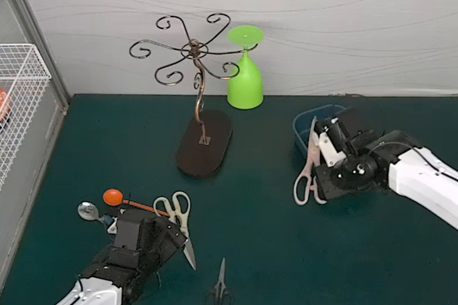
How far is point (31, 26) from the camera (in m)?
1.044
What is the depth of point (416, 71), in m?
1.211
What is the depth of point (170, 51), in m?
0.880
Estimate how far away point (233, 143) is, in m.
1.147
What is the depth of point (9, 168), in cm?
68.5
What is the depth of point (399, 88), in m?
1.236
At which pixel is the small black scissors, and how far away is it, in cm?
(218, 298), 87.2 cm
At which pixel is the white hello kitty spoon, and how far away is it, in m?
(88, 211), 0.988 m
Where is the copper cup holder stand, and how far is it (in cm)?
(203, 149), 110.8 cm
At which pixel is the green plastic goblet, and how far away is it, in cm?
(245, 81), 94.5 cm
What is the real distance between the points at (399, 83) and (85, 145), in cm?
87.5
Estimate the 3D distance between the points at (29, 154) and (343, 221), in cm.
82.7
